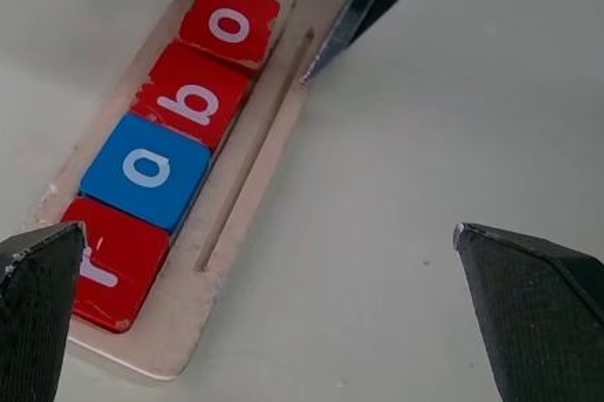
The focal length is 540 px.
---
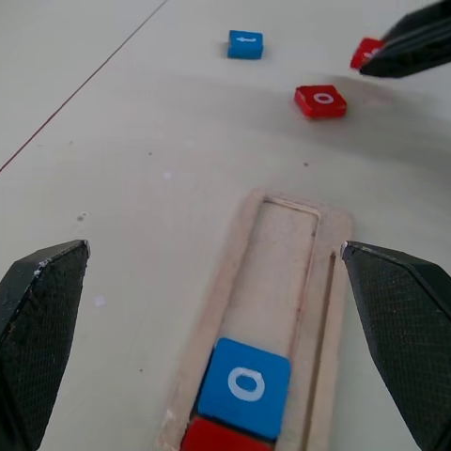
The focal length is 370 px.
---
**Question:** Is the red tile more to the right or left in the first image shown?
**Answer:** left

